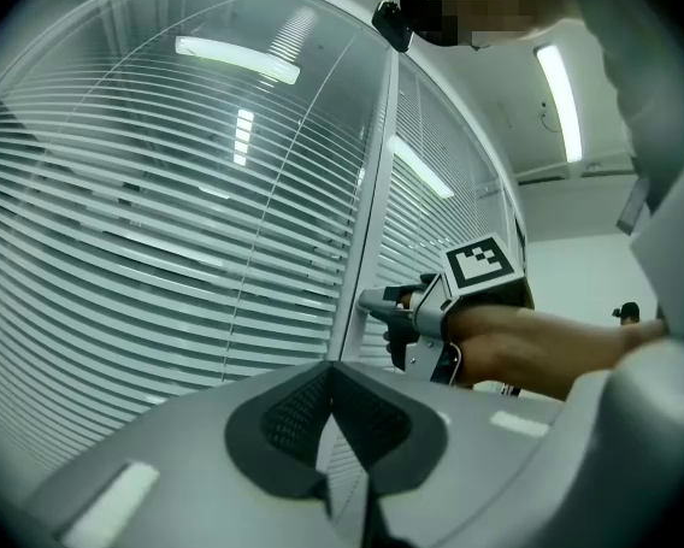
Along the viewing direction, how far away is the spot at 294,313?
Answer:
25.2 cm.
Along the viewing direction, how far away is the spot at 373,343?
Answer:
32.5 cm.
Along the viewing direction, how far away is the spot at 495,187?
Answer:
96.7 cm.
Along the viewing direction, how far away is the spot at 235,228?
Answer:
21.4 cm.
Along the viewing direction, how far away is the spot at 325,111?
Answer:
29.4 cm.
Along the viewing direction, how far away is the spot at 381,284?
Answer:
34.2 cm.
